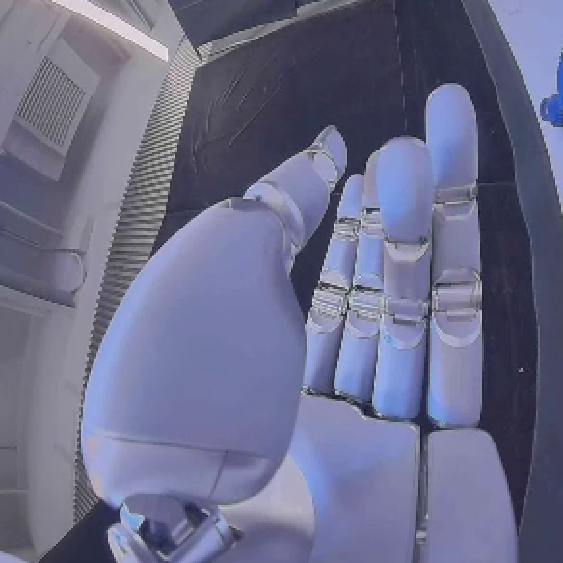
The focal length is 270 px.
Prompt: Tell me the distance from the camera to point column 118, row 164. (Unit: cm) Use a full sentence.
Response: Seen from the camera, point column 118, row 164 lies at a depth of 138 cm.

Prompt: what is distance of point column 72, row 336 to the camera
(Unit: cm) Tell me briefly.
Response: The camera depth at point column 72, row 336 is 123 cm.

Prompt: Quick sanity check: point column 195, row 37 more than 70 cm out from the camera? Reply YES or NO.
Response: YES

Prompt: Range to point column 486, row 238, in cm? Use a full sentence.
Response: By my estimate, point column 486, row 238 is 58 cm from the camera.

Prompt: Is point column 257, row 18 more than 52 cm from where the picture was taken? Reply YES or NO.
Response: YES

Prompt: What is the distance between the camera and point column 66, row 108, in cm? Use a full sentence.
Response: Relative to the camera, point column 66, row 108 sits at a depth of 132 cm.

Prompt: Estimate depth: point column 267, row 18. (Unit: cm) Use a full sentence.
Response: The distance from the camera to point column 267, row 18 is 99 cm.

